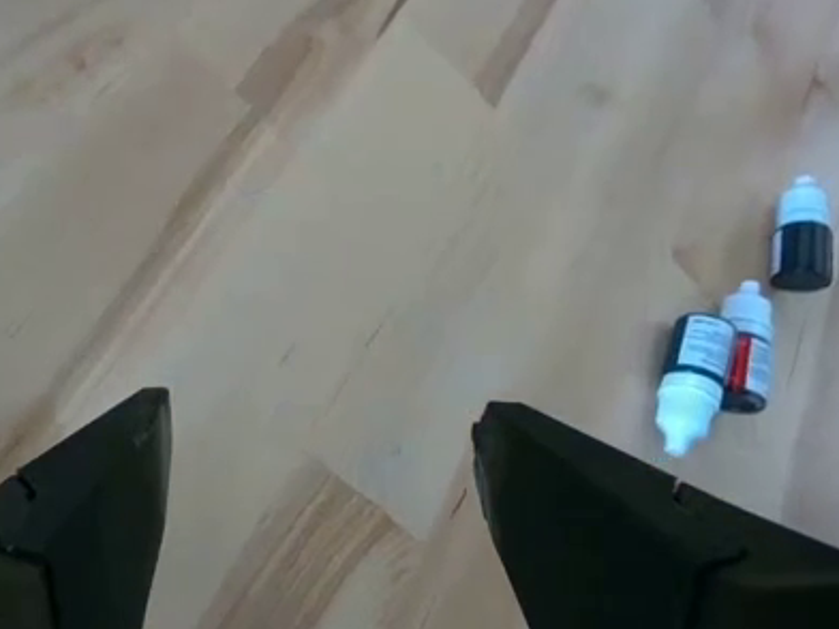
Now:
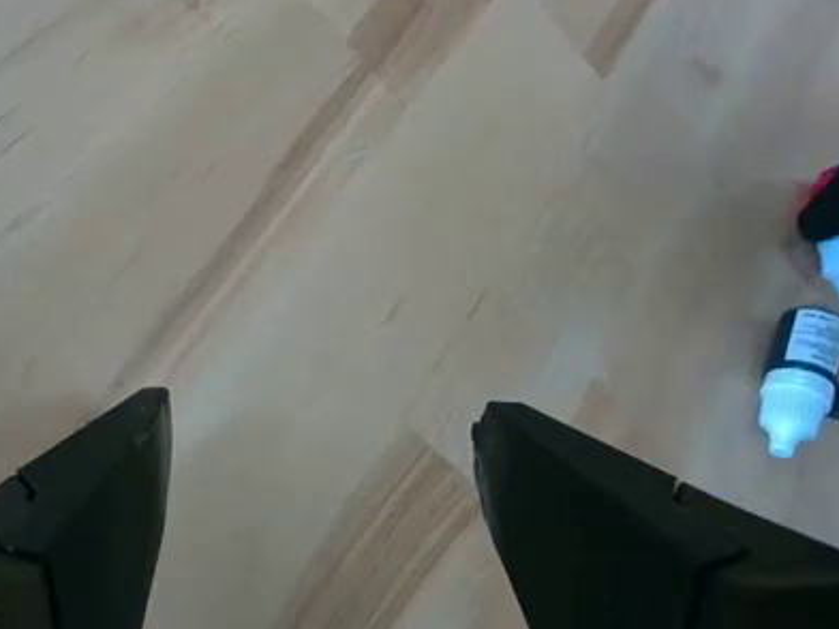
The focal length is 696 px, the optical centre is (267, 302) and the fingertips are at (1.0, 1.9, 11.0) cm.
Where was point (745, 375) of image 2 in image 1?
[643, 378]
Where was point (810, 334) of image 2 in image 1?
[699, 339]
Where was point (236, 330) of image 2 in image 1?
[136, 374]
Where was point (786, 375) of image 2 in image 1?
[679, 378]
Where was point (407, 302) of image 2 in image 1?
[306, 337]
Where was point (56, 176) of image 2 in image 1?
out of view
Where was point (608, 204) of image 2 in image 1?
[504, 226]
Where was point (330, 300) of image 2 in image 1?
[229, 340]
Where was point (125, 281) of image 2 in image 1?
[24, 335]
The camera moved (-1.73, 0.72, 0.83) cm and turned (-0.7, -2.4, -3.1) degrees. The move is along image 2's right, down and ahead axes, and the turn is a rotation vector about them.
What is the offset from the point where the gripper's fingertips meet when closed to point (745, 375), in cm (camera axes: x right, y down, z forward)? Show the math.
Match in image 1: (643, 378)
Lens distortion: small
Without the rotation = (643, 378) rotated by (0.7, 2.4, 3.1) degrees = (676, 393)
Shift in x = 676 - 745 = -69 px
Pixels from centre = 676 - 267 = 409 px
Depth = (focal length · move right - pixels from centre · move ahead) / shift = (696 · (-1.73) - 409 · 0.83) / (-69) = (-1204.08 - 339.47) / (-69) = -1543.55 / (-69) = 22.4 cm
Right of the camera ≈ 15.6 cm
Down from the camera ≈ 2.4 cm
Offset = (right, down, depth) - fingertips = (15.6, 2.4, 22.4) - (1.0, 1.9, 11.0) = (14.6, 0.5, 11.4) cm
Between the fingers? no
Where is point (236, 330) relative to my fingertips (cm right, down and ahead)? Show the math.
Match in image 1: (136, 374)
Lens distortion: small
Without the rotation = (136, 374) rotated by (0.7, 2.4, 3.1) degrees = (163, 359)
Shift in x = 163 - 236 = -73 px
Pixels from centre = 163 - 267 = -104 px
Depth = (focal length · move right - pixels from centre · move ahead) / shift = (696 · (-1.73) - (-104) · 0.83) / (-73) = (-1204.08 - (-86.32)) / (-73) = -1117.76 / (-73) = 15.3 cm
Right of the camera = (x - centre x) · depth / focal length = (236 - 267) · 15.3 / 696 = -0.7 cm
Down from the camera = (y - centre y) · depth / focal length = (330 - 302) · 15.3 / 696 = 0.6 cm
Offset = (right, down, depth) - fingertips = (-0.7, 0.6, 15.3) - (1.0, 1.9, 11.0) = (-1.7, -1.3, 4.3) cm
Between the fingers? no
